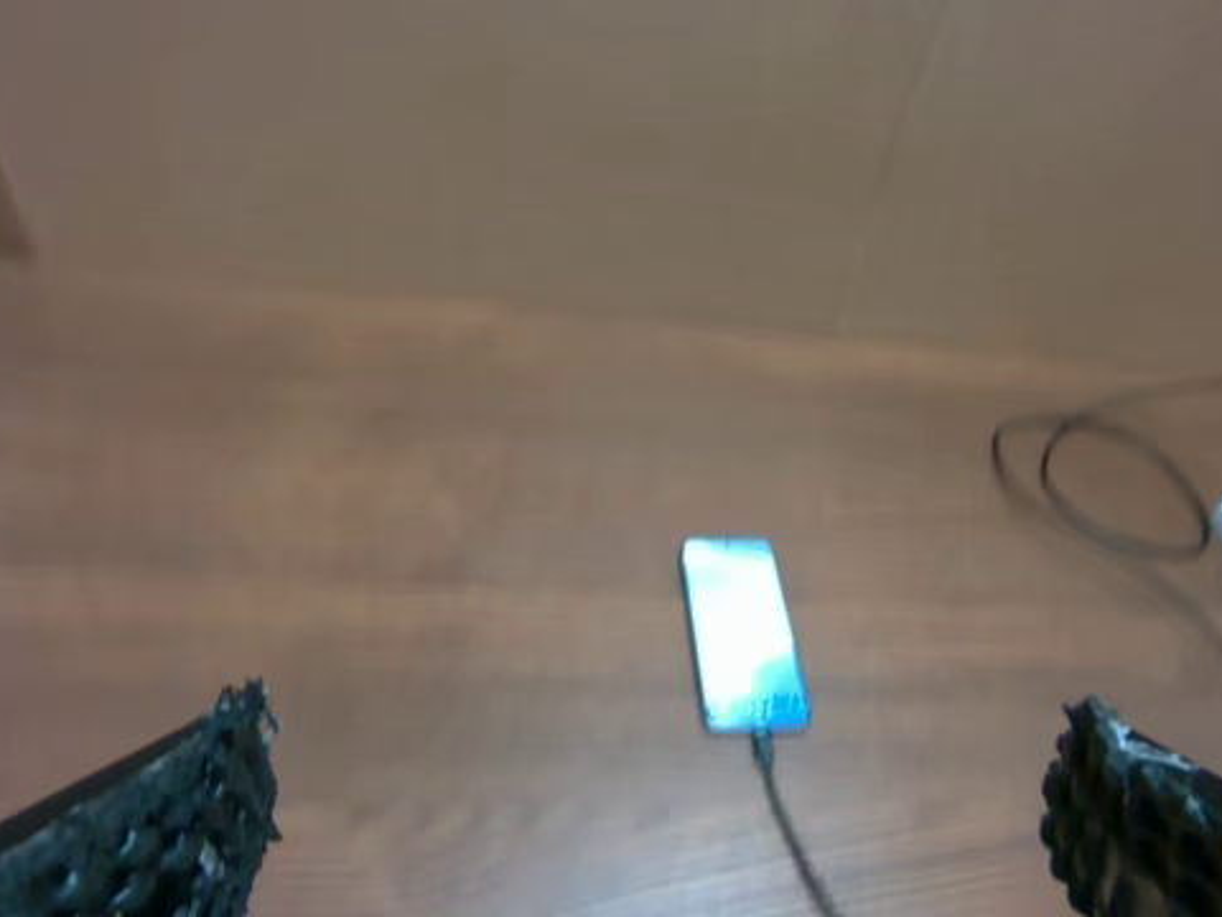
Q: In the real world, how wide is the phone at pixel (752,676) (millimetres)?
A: 76 mm.
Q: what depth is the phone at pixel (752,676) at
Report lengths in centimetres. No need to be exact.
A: 58 cm.
